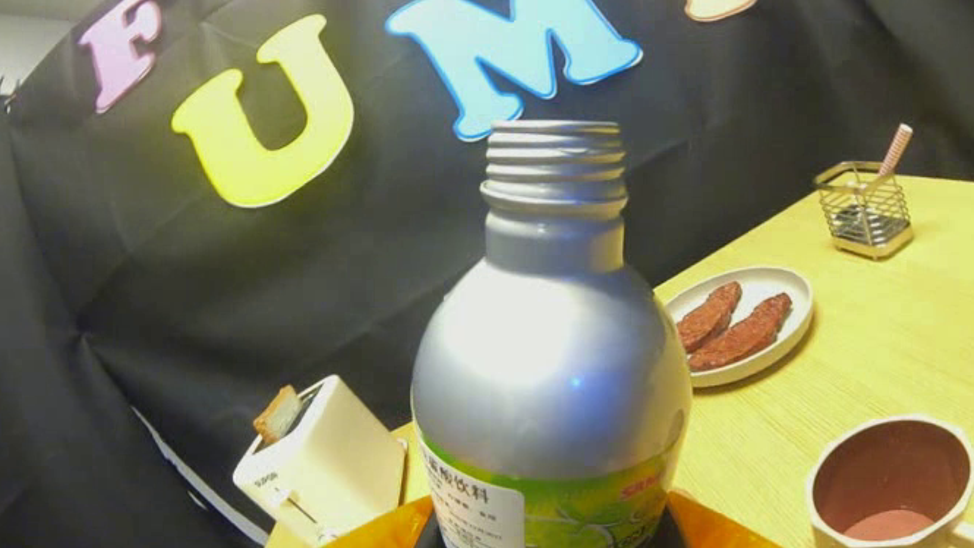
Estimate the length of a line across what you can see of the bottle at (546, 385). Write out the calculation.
Real size ≈ 5.8 cm
Edge pixels: (413, 414), (685, 357)
Size in pixels = √((685 − 413)² + (414 − 357)²) = 278 px
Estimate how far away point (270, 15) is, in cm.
53.8
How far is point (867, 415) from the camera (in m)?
0.294
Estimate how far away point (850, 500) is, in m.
0.195
